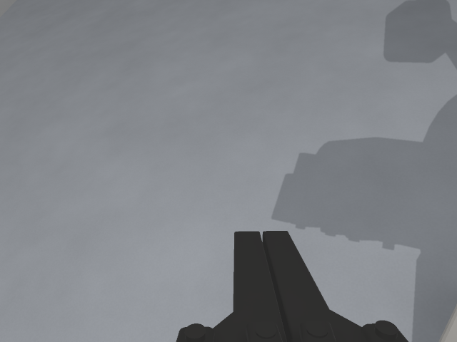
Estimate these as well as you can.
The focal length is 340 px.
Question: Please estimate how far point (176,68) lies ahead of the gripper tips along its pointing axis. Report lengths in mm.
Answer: 209 mm.

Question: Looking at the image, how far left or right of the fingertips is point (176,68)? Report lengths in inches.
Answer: Left 2.2 in.

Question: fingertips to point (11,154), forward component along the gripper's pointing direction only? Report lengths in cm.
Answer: 16.3 cm.

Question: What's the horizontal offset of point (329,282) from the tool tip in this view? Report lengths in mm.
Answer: Right 30 mm.

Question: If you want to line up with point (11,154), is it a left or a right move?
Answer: Left.

